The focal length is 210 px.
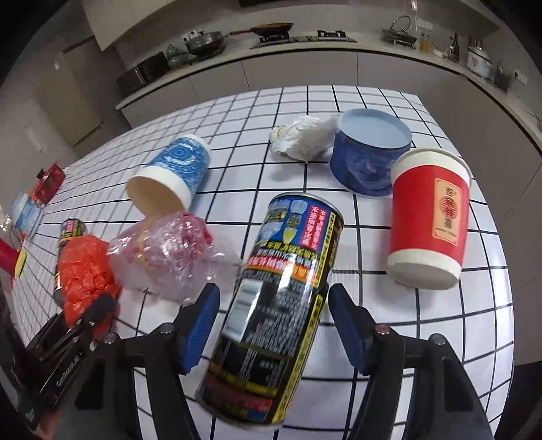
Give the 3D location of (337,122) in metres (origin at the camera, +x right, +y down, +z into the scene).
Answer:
(0.053, -0.092, 0.149)

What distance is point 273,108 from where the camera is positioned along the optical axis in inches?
11.13

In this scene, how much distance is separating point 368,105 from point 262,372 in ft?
1.146

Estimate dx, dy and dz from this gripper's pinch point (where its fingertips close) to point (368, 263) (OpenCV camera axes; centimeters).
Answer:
(6.9, -1.4, 1.3)

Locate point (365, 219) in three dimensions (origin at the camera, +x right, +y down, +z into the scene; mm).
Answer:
(77, -12, 160)

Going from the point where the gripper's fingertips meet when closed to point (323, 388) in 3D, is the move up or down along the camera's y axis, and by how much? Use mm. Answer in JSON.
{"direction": "down", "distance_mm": 63}

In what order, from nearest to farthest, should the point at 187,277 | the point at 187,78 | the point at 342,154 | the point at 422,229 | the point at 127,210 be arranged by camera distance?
the point at 422,229 < the point at 187,277 < the point at 342,154 < the point at 127,210 < the point at 187,78

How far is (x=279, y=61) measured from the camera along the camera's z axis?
101.8 cm

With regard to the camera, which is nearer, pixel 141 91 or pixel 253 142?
pixel 253 142

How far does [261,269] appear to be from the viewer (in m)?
0.100

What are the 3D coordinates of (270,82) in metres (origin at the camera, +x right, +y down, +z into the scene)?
(-0.015, -1.055, 1.178)

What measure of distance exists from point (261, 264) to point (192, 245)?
61mm

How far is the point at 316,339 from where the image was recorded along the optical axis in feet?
0.402

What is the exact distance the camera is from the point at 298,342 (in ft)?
0.284

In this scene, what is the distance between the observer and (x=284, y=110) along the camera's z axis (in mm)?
274

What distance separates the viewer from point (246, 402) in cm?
7.1

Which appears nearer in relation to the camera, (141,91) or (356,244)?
(356,244)

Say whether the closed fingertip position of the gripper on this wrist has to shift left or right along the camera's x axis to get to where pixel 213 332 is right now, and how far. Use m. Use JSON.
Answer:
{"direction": "left", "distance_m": 0.045}

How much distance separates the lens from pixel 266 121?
26.5 cm

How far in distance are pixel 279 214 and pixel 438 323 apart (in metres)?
0.140

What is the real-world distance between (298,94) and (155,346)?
376 millimetres

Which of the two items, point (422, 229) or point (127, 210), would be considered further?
point (127, 210)

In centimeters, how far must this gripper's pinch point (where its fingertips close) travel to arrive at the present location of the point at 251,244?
5.2

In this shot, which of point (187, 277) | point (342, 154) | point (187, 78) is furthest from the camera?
point (187, 78)

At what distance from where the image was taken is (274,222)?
0.112 metres

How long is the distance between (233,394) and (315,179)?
18.1 centimetres

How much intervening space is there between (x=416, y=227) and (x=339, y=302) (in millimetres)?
61
